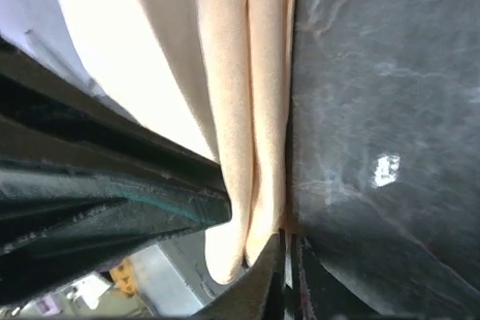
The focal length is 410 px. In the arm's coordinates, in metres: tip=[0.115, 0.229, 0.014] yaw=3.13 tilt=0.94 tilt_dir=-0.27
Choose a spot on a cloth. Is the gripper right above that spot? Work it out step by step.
Cloth: pixel (180, 21)
Going straight down, the gripper lands at: (295, 239)
Error right in the image ≈ -0.068 m
Error up in the image ≈ 0.064 m
Image right, in the arm's axes = (cos(yaw), sin(yaw)) = (cos(3.13), sin(3.13)) = (-1.000, 0.012)
Image up, in the arm's axes = (-sin(yaw), cos(yaw)) = (-0.012, -1.000)
Move = error right × image right + error up × image up = -0.068 × (-1.000, 0.012) + 0.064 × (-0.012, -1.000) = (0.067, -0.065) m
Target = tip + move = (0.115, 0.229) + (0.067, -0.065) = (0.182, 0.164) m
Length of the move = √(0.067² + (-0.065)²) = 0.093 m
Lined up (within 0.02 m)? 0.093 ≥ 0.02, so no
